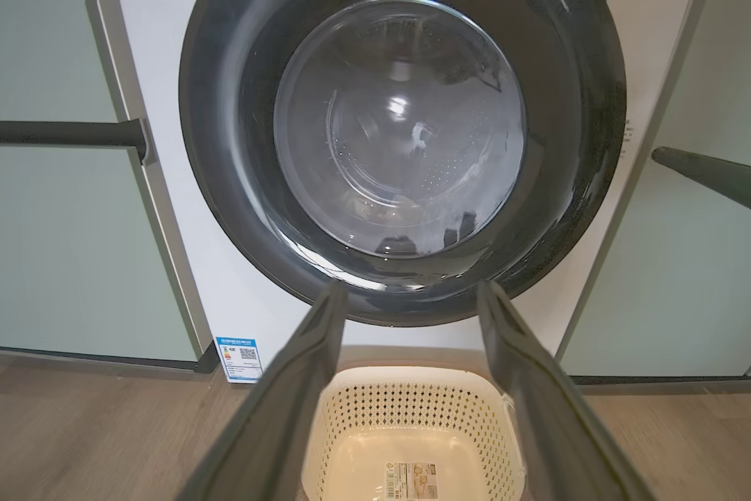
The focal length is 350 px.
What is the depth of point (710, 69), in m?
0.367
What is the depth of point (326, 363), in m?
0.084
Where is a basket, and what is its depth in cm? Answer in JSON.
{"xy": [414, 440], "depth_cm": 55.8}
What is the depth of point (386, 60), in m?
0.375
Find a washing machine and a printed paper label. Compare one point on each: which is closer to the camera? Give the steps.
Washing machine: at (392, 148), depth ~ 42.5 cm
Printed paper label: at (411, 479), depth ~ 50.8 cm
Comparison: 42.5 < 50.8
Closer to the camera: washing machine
